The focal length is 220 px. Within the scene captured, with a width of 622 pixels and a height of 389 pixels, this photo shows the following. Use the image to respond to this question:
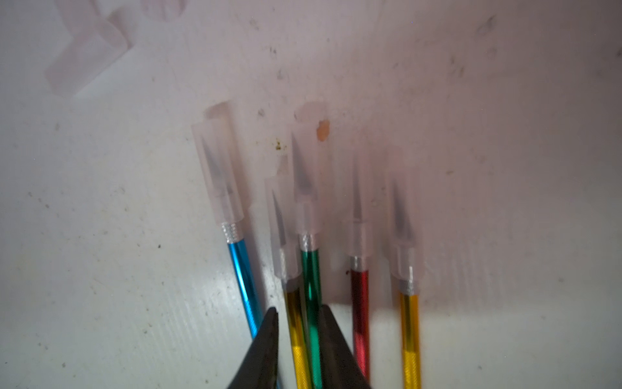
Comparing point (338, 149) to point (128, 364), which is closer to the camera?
point (338, 149)

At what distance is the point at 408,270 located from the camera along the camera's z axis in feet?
0.31

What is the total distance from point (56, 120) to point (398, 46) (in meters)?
0.16

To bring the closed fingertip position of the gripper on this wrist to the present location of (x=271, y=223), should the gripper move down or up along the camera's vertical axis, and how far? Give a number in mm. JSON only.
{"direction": "up", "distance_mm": 38}

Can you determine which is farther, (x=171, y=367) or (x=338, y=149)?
(x=171, y=367)

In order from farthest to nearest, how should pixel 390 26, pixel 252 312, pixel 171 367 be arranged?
pixel 171 367 > pixel 252 312 > pixel 390 26

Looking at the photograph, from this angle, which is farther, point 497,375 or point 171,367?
point 171,367

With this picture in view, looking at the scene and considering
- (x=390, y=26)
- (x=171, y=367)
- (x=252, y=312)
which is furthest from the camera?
(x=171, y=367)

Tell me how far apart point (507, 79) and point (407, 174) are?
0.148 ft

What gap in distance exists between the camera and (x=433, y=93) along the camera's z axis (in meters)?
0.08

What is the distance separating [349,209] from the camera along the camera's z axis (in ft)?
0.31

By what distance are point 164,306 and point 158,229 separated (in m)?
0.04

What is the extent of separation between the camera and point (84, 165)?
112mm

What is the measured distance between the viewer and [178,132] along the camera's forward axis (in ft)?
0.33

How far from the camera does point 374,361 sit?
0.11 m

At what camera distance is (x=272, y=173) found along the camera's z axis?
0.10m

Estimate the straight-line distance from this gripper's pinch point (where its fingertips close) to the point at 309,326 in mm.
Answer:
9

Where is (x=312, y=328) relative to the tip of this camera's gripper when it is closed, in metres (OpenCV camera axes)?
(0.005, 0.007, 0.004)

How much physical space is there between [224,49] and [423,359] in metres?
0.16

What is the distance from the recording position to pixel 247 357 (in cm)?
6.5

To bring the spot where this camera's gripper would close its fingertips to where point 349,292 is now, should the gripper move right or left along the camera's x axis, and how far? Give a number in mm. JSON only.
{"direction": "right", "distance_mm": 22}

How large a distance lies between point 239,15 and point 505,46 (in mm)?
99

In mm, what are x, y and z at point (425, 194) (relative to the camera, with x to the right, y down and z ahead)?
(51, 0, 90)

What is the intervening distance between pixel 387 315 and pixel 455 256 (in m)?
0.04

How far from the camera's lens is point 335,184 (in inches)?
3.70

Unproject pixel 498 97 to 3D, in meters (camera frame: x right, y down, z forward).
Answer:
(0.073, -0.033, 0.080)

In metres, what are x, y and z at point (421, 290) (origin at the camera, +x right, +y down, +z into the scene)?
(0.054, 0.041, 0.098)
